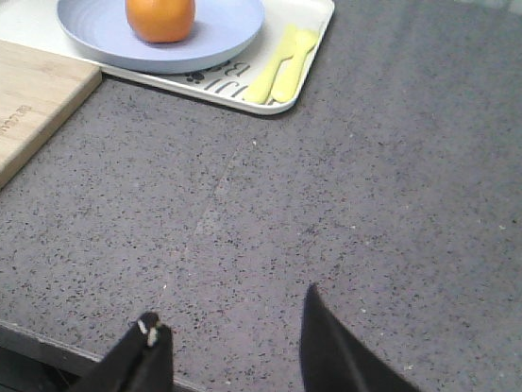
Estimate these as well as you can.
Is the orange inside 300 millimetres of the manipulator's finger tips?
no

